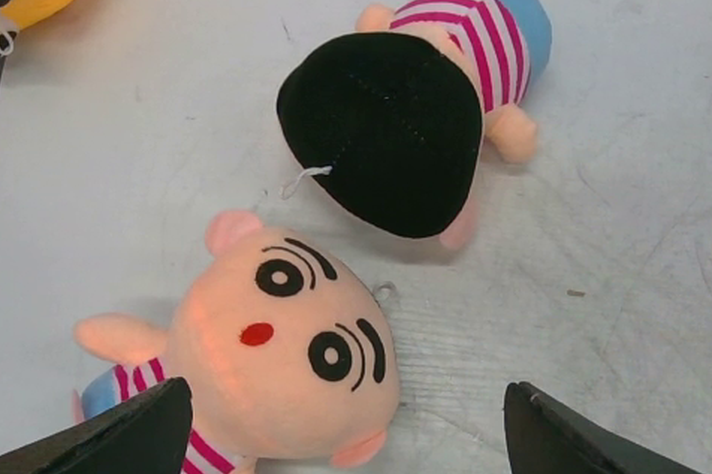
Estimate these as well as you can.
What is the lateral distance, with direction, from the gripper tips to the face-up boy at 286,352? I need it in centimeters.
About 3.2 cm to the left.

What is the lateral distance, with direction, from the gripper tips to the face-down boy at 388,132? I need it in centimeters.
About 1.1 cm to the right.

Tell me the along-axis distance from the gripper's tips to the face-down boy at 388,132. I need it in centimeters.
Approx. 16.8 cm.

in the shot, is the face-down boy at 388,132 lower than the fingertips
No.

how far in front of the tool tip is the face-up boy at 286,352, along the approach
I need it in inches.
Close to 2.7 in.

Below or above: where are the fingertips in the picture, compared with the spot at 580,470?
In the picture, the fingertips are above the spot at 580,470.

